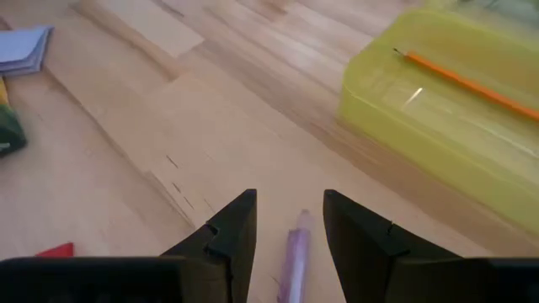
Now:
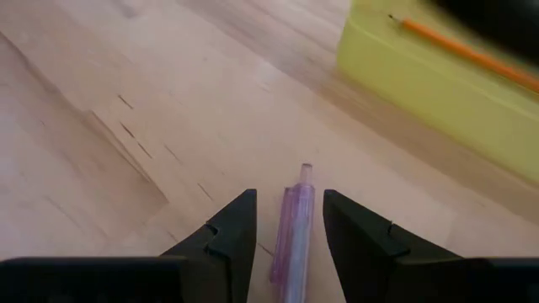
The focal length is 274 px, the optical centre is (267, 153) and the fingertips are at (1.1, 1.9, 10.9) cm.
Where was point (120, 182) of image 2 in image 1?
[173, 228]
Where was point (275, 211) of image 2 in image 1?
[281, 251]
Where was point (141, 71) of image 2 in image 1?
[182, 132]
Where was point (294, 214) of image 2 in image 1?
[294, 253]
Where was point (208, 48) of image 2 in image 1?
[232, 105]
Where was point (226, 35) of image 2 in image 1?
[246, 89]
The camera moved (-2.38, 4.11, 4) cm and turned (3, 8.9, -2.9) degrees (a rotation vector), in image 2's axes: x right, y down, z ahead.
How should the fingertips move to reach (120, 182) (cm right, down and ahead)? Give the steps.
Match in image 1: (173, 228)
Lens distortion: small
Corrected for the turn = (173, 228) rotated by (-3, -8.9, 2.9) degrees = (116, 243)
Parallax in y = 243 − 182 = 61 px
Pixels from centre = 243 − 153 = 90 px
Depth = (focal length × move down − pixels from centre × move ahead) / parallax = (274 × 4.11 − 90 × 4) / 61 = (1126.14 − 360) / 61 = 766.14 / 61 = 12.6 cm
Right of the camera = (x − centre x) × depth / focal length = (120 − 267) × 12.6 / 274 = -6.8 cm
Down from the camera = (y − centre y) × depth / focal length = (182 − 153) × 12.6 / 274 = 1.3 cm
From the fingertips = (right, down, depth) − fingertips = (-6.8, 1.3, 12.6) − (1.1, 1.9, 10.9) = (-7.9, -0.6, 1.7) cm
Would the fingertips close on that exact spot? no
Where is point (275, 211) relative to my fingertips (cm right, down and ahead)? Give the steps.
Match in image 1: (281, 251)
Lens distortion: small
Corrected for the turn = (281, 251) rotated by (-3, -8.9, 2.9) degrees = (233, 268)
Parallax in y = 268 − 211 = 57 px
Pixels from centre = 268 − 153 = 115 px
Depth = (focal length × move down − pixels from centre × move ahead) / parallax = (274 × 4.11 − 115 × 4) / 57 = (1126.14 − 460) / 57 = 666.14 / 57 = 11.7 cm
Right of the camera = (x − centre x) × depth / focal length = (275 − 267) × 11.7 / 274 = 0.3 cm
Down from the camera = (y − centre y) × depth / focal length = (211 − 153) × 11.7 / 274 = 2.5 cm
From the fingertips = (right, down, depth) − fingertips = (0.3, 2.5, 11.7) − (1.1, 1.9, 10.9) = (-0.8, 0.6, 0.8) cm
Would the fingertips close on that exact spot? maybe
